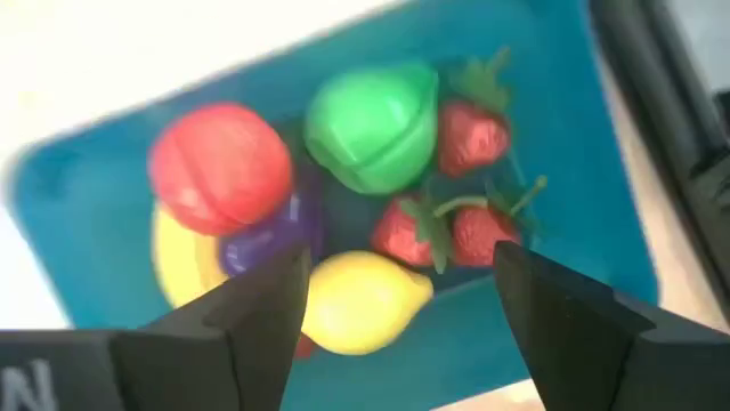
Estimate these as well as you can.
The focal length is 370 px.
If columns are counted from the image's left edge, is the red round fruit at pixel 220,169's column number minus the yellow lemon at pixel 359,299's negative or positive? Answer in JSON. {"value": "negative"}
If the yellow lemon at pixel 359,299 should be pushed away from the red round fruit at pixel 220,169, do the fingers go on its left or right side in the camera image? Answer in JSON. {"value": "left"}
